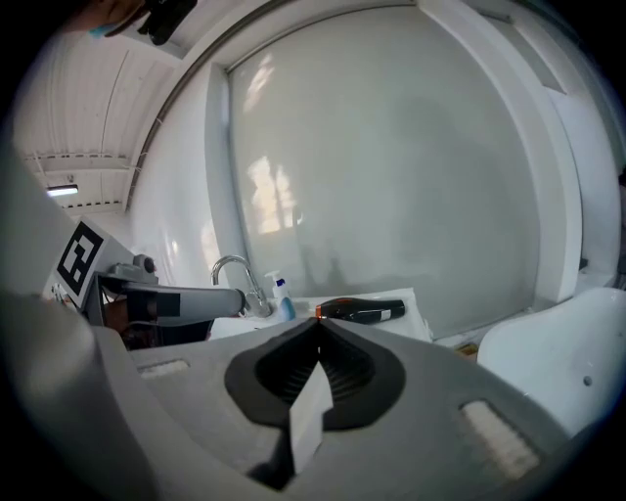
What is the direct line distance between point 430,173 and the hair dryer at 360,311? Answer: 0.560m.
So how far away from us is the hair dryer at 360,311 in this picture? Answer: 0.359m.
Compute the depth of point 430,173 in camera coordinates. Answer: 0.446m.
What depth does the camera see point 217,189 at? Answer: 0.683m.
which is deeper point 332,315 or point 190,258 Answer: Point 190,258.
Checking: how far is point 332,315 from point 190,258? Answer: 0.975m.
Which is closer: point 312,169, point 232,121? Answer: Point 312,169.
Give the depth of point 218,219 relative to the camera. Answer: 0.677m.
